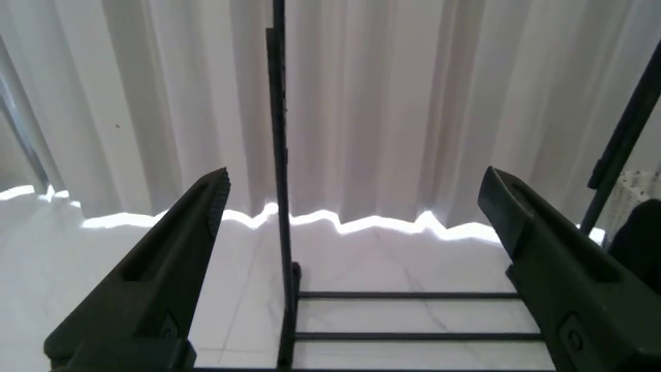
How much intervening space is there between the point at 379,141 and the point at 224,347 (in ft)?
2.539

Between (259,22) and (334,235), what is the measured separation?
0.744 meters

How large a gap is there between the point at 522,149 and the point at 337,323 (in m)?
0.846

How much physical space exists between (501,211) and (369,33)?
0.914 m

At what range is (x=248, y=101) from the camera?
3.555 ft

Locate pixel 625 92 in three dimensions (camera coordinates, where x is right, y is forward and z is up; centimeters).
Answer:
(95.2, 106.2, 30.8)

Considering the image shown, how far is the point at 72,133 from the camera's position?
3.631ft

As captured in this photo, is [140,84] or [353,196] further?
[353,196]

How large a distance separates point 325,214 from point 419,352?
59.4 centimetres

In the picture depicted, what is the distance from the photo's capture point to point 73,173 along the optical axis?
1176mm

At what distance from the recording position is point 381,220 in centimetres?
129.2

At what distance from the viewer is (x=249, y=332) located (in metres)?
0.871

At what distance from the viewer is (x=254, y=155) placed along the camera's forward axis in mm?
1180

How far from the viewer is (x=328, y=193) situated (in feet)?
4.105

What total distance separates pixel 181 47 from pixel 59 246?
0.754 metres

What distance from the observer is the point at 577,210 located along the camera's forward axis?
128.6 centimetres

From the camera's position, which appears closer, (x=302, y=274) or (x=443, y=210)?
(x=302, y=274)

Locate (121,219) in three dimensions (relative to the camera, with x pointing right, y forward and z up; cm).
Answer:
(-74.6, 121.2, -11.2)

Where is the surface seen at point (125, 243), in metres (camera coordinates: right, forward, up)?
(-0.671, 1.112, -0.182)

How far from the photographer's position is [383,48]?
3.280 feet

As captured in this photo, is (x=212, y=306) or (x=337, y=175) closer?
(x=212, y=306)
